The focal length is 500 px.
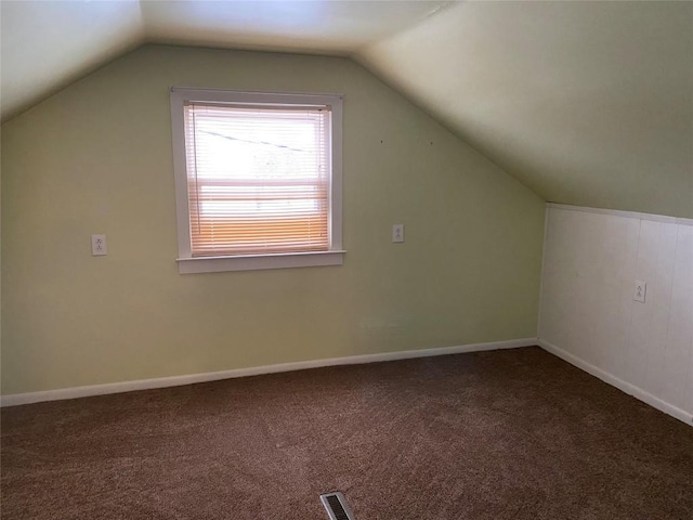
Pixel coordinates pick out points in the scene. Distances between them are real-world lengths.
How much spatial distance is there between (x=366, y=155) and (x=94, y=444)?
2.25 m

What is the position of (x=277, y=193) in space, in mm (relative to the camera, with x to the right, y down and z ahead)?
(-432, -418, 3143)

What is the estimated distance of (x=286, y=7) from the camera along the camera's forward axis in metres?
2.07

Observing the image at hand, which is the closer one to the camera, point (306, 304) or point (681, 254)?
point (681, 254)

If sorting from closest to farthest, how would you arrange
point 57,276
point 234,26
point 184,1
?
point 184,1 < point 234,26 < point 57,276

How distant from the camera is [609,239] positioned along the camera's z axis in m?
3.16

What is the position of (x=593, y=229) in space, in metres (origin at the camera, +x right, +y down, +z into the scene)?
(1.62, -0.20, 3.27)

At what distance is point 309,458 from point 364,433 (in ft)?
1.16

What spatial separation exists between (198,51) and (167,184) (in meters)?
0.78

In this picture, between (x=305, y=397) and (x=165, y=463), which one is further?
(x=305, y=397)

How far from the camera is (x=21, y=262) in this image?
2773mm

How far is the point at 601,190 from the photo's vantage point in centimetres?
294

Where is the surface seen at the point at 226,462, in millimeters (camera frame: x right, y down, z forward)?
(-562, 948, 2352)

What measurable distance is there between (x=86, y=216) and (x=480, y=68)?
7.41ft

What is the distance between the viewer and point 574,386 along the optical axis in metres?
3.14

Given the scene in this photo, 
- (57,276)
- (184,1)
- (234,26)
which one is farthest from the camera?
(57,276)

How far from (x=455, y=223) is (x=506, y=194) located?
17.4 inches

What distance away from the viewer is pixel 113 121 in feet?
9.20

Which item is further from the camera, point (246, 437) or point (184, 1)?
point (246, 437)

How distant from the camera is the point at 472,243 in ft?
11.8

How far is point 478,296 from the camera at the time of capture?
12.1 ft

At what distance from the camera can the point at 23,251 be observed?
9.08 feet

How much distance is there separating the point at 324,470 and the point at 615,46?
205 centimetres
